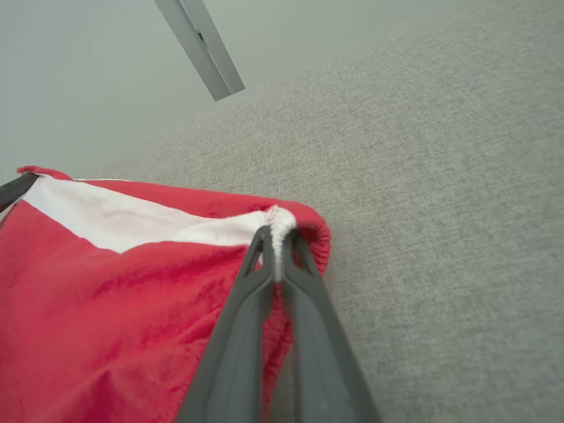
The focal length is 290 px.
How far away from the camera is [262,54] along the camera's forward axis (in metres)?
0.556

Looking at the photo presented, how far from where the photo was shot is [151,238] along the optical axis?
0.154 metres

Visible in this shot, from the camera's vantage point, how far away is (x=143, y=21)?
50.9cm

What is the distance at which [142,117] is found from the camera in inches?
25.26

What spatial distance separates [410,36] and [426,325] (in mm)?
234

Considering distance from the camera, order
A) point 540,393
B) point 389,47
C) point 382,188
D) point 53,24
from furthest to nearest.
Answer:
point 53,24 → point 389,47 → point 382,188 → point 540,393

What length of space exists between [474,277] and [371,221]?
42mm

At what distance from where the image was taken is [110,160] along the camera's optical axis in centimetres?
30.5

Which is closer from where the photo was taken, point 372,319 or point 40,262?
point 372,319

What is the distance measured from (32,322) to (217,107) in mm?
239

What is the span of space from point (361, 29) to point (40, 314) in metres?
0.610

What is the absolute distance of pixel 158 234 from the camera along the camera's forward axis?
154mm

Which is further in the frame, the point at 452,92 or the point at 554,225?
the point at 452,92

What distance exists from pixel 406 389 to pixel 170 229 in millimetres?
125

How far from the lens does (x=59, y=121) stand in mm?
636

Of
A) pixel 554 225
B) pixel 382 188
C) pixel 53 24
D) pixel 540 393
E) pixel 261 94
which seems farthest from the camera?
pixel 53 24

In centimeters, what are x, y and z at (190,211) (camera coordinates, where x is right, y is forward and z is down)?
(-5.0, 15.5, 0.0)

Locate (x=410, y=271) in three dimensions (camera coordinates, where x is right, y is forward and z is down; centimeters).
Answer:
(4.7, 11.0, 2.2)

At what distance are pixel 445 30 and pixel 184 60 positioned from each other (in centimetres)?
49.4

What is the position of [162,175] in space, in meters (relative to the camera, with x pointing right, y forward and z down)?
(-0.095, 0.226, -0.029)

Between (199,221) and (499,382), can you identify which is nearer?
(499,382)

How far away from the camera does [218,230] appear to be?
13.5 centimetres

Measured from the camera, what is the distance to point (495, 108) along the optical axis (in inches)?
5.79
